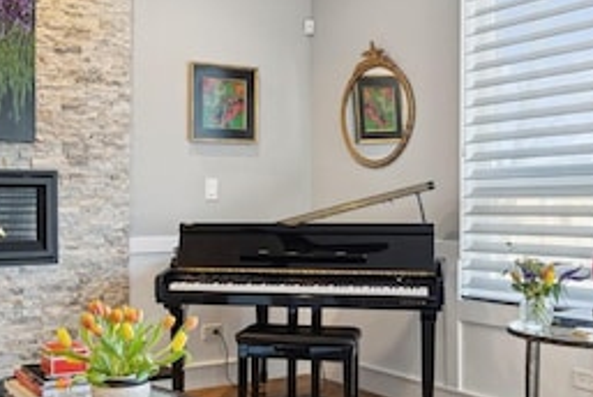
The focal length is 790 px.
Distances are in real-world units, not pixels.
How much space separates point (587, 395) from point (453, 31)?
1.98 metres

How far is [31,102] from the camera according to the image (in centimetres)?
422

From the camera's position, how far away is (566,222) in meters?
3.72

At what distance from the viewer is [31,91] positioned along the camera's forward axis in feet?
13.8

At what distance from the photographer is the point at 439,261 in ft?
13.4

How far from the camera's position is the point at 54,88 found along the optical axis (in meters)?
4.33

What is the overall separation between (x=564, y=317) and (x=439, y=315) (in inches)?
47.6

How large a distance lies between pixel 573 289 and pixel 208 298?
1752 mm

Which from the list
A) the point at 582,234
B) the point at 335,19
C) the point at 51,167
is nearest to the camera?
the point at 582,234

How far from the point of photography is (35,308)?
4235 mm

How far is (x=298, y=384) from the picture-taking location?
4.86 metres

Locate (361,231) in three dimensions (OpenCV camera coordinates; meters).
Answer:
(0.33, 0.18, 4.10)

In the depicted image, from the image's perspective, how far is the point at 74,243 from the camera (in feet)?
14.3

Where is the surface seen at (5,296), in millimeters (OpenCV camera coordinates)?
(-1562, 529, 4151)

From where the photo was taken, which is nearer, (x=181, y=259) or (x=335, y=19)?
(x=181, y=259)

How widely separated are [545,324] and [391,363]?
1674 millimetres

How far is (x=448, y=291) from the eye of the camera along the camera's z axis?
4222mm

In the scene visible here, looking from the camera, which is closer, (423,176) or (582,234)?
(582,234)

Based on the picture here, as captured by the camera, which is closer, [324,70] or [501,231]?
[501,231]

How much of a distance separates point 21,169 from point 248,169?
1450mm

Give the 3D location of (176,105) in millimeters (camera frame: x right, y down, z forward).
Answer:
(-733, -561, 4807)

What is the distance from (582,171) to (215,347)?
2371 mm

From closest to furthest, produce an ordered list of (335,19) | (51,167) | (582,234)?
(582,234)
(51,167)
(335,19)
